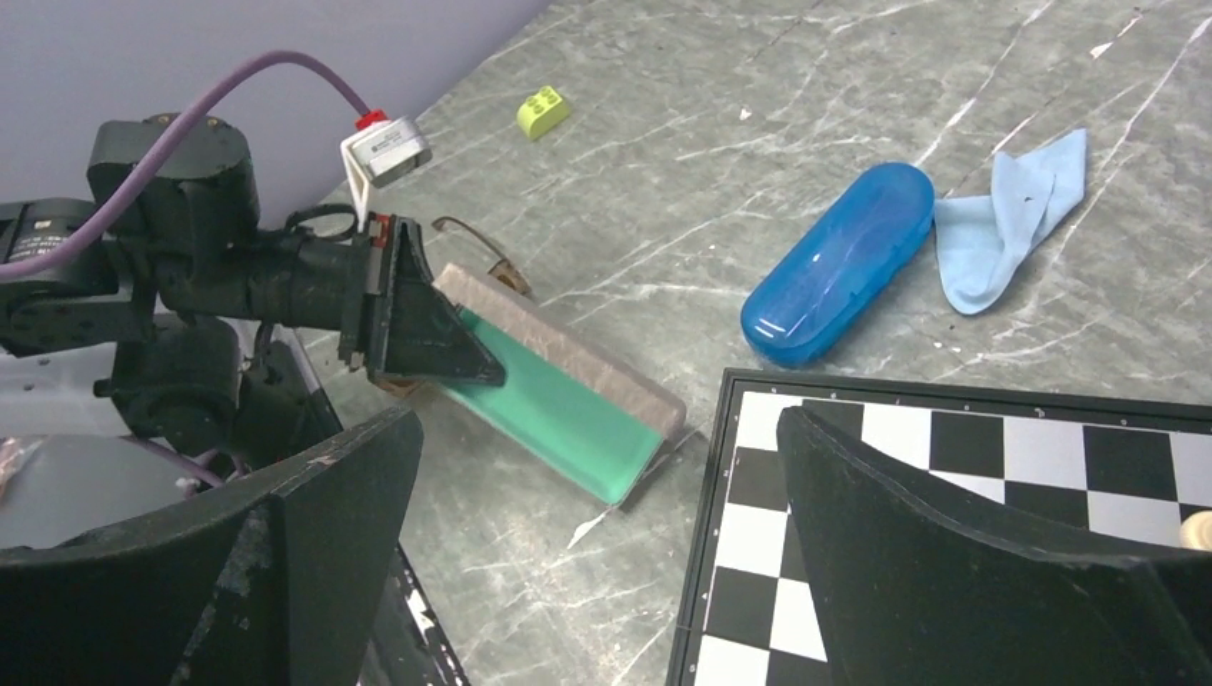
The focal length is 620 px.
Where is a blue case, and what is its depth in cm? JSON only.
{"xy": [813, 293], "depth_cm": 39.0}
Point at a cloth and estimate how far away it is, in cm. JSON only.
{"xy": [995, 227], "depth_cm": 39.6}
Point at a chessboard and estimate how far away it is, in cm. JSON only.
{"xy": [1096, 463], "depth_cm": 31.0}
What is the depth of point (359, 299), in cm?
36.7
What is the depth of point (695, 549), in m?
0.359
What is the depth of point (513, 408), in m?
0.417
